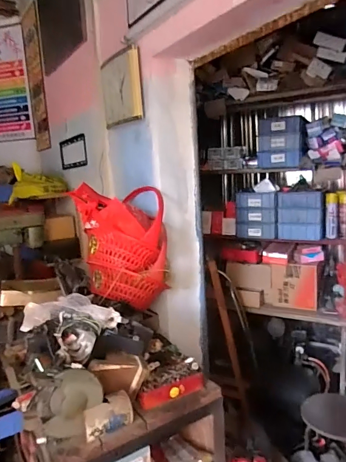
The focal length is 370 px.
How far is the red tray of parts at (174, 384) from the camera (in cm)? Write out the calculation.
Opposite edges: (137, 399), (202, 373)
True size ≈ 24.5 cm
Apparent size = √((202 − 137)² + (399 − 373)²) = 70 px
Distance = focal length × true size / apparent size = 370 × 24.5 / 70 = 129.5 cm
